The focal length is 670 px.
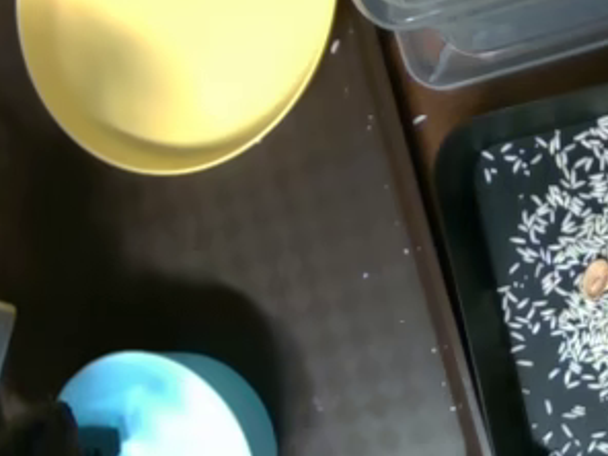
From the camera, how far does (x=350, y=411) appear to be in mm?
333

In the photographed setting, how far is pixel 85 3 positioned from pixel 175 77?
72 mm

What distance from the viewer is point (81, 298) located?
39.8 cm

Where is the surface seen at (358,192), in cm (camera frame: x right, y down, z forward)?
(2.7, -1.8, 32.5)

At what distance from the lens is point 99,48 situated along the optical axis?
38.2 centimetres

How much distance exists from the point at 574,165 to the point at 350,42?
12.2cm

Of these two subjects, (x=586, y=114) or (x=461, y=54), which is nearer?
(x=586, y=114)

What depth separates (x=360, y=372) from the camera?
1.081ft

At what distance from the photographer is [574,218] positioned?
0.283 m

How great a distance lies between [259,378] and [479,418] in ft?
0.383

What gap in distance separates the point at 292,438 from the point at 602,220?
18.9 cm

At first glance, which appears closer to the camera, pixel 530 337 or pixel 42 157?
pixel 530 337

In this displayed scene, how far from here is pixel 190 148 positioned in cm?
36.0

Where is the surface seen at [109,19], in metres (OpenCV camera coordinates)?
(-0.104, -0.114, 0.379)

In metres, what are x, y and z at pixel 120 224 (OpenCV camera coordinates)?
(-0.099, -0.002, 0.385)

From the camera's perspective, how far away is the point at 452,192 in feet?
0.993

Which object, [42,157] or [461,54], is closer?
[461,54]

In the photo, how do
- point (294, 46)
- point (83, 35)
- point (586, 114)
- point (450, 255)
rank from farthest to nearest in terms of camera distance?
point (83, 35) > point (294, 46) > point (450, 255) > point (586, 114)

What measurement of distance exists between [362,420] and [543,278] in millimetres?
114

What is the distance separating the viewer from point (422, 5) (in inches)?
8.44

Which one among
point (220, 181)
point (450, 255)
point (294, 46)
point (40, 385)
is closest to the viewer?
point (450, 255)

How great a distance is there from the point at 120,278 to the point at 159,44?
5.09 inches

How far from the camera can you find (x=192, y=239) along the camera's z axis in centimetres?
36.6
